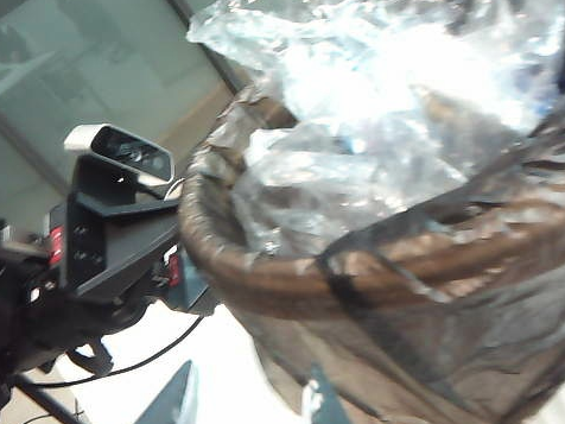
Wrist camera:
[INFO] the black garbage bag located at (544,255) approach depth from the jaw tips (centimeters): 4
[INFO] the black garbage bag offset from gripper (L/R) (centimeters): right: 7
